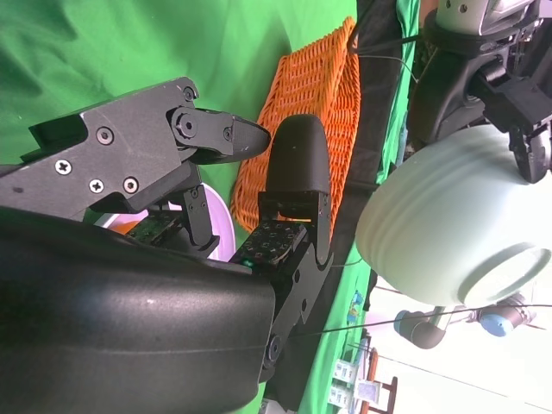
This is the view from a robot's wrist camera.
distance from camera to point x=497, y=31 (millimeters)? 236mm
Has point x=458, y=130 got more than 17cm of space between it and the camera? yes
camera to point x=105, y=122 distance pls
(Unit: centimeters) 9.4cm
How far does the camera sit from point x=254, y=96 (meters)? 0.372m
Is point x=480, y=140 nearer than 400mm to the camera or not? yes
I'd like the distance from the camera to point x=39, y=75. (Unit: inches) 6.2in
